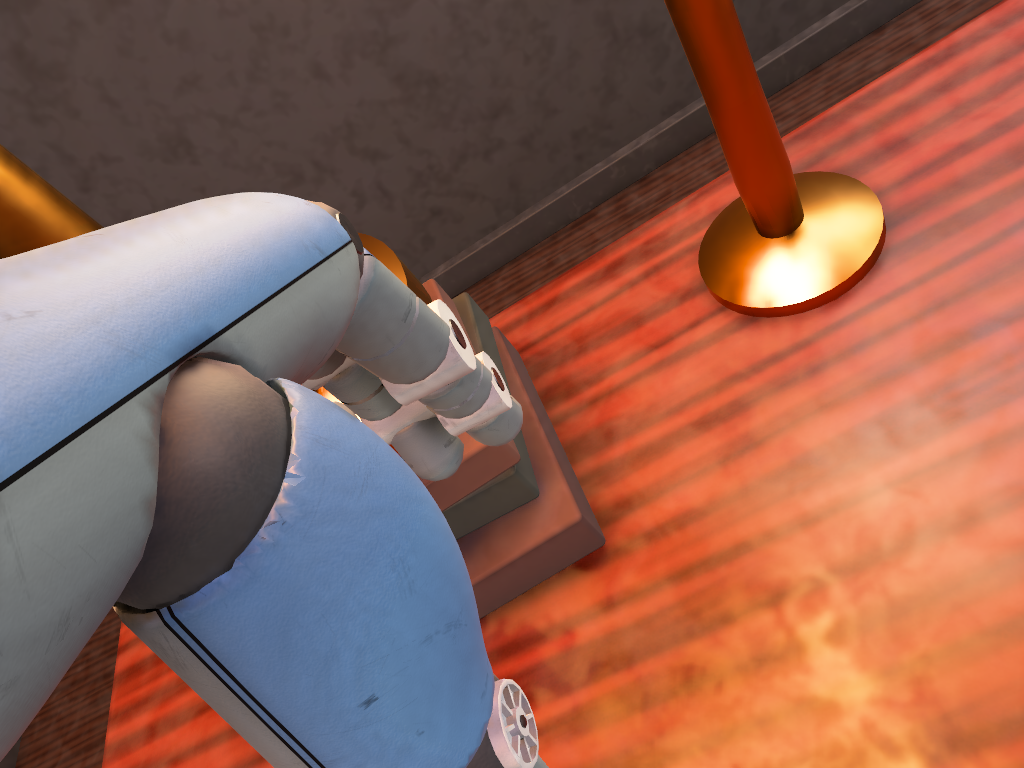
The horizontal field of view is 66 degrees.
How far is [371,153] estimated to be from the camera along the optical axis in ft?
6.215

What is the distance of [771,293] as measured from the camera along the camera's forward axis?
58.3 centimetres

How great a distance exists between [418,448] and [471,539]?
0.252m

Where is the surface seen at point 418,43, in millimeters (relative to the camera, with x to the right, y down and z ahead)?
(-208, -757, 1748)

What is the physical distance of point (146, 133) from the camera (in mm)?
1741

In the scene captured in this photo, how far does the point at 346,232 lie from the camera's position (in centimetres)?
18.9

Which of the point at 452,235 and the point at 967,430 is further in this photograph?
the point at 452,235

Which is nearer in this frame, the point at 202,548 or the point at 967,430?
the point at 202,548

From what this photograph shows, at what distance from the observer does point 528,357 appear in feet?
2.296

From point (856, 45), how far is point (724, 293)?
1629 millimetres

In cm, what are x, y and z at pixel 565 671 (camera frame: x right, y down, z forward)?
(3.5, 18.8, 51.3)

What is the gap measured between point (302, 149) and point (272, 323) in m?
1.847

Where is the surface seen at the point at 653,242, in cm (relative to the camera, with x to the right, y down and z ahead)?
(12.7, -12.7, 70.3)

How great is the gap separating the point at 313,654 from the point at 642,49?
198.2cm

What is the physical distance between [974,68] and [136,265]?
0.708 meters

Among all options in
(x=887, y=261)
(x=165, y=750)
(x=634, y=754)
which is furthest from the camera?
(x=165, y=750)

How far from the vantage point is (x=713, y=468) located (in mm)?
544

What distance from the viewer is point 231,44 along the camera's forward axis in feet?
5.446

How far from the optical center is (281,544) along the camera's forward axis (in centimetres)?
11.1

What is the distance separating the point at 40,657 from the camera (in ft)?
0.273

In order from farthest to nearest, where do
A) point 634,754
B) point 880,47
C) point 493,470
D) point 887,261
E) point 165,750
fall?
point 880,47
point 165,750
point 887,261
point 493,470
point 634,754

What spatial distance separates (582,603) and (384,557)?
437 millimetres

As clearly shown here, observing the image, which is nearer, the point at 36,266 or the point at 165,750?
the point at 36,266
